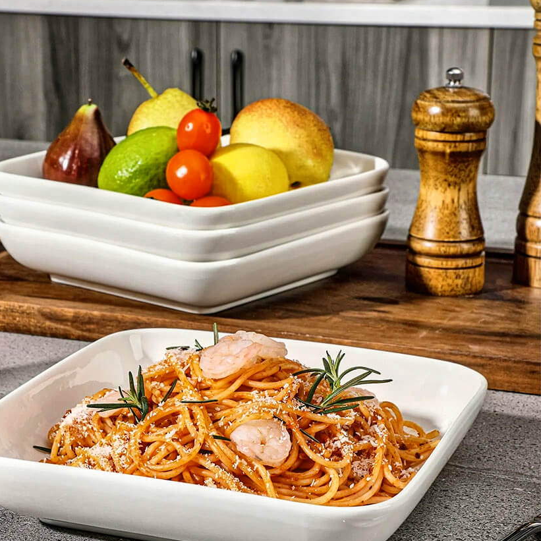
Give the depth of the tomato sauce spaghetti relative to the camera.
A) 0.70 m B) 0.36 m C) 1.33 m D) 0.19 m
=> A) 0.70 m
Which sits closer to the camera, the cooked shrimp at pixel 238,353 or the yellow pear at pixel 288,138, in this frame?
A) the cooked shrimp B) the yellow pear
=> A) the cooked shrimp
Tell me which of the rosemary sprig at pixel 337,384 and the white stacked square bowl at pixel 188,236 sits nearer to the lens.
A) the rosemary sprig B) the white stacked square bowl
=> A) the rosemary sprig
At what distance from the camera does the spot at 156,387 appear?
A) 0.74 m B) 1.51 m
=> A) 0.74 m
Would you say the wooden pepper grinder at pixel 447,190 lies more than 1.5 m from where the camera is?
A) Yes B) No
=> B) No
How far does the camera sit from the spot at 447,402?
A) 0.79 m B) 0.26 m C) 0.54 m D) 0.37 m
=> A) 0.79 m
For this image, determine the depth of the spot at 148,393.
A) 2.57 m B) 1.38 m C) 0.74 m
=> C) 0.74 m
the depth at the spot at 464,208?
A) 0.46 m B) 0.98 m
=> B) 0.98 m
